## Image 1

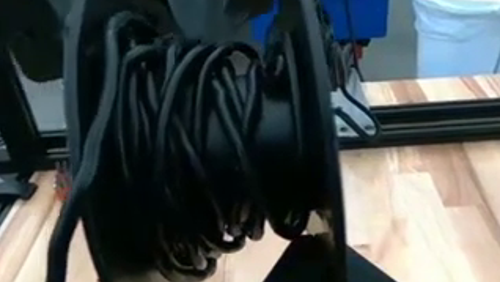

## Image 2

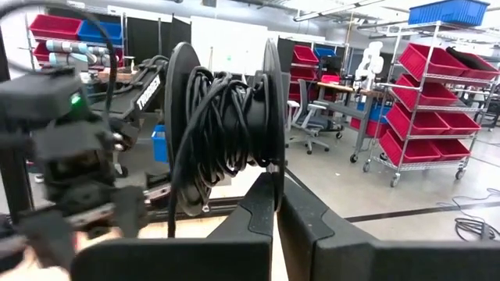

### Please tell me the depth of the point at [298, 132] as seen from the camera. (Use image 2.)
416.2 cm.

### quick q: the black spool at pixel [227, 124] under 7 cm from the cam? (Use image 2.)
No.

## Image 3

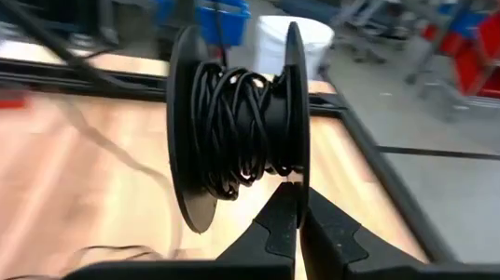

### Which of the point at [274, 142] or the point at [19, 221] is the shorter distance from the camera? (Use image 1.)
The point at [274, 142].

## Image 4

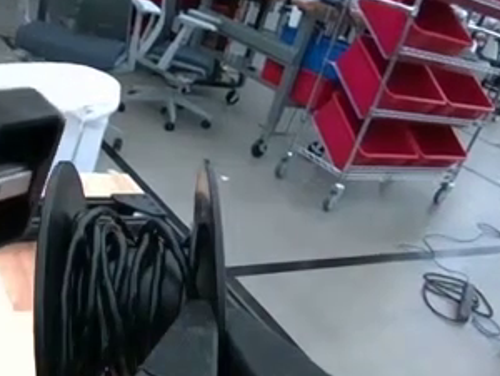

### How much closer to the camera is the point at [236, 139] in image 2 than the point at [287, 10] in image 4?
350.8 cm.

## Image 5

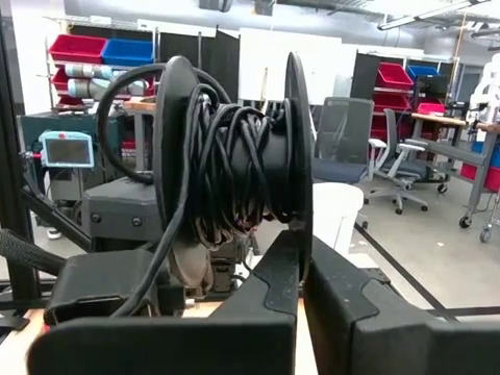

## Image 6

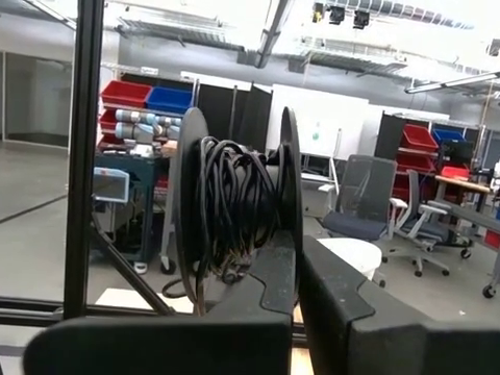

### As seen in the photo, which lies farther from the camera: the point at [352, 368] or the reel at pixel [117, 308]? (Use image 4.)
The point at [352, 368].

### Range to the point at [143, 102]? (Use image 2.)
41.5 cm.

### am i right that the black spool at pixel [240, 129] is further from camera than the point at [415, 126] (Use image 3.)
No.

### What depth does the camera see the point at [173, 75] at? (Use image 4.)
358.2 cm.

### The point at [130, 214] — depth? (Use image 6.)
276.4 cm.

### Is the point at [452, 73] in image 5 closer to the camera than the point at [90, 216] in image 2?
No.

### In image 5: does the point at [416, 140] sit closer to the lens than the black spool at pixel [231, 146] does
No.

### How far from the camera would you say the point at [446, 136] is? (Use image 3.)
236.6 cm.

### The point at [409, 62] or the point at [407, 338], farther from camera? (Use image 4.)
The point at [409, 62].

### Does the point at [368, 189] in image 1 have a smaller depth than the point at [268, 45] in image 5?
Yes.

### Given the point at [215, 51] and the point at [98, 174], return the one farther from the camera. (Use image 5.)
The point at [215, 51].

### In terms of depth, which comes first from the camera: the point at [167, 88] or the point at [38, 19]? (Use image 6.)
The point at [167, 88].

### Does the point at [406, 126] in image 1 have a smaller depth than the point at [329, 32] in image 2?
Yes.

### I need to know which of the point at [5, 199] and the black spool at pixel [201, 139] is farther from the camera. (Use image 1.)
The point at [5, 199].

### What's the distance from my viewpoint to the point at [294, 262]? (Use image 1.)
9.0 cm.

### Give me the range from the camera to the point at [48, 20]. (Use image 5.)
372.9 cm.

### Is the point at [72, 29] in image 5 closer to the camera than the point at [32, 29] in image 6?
Yes.

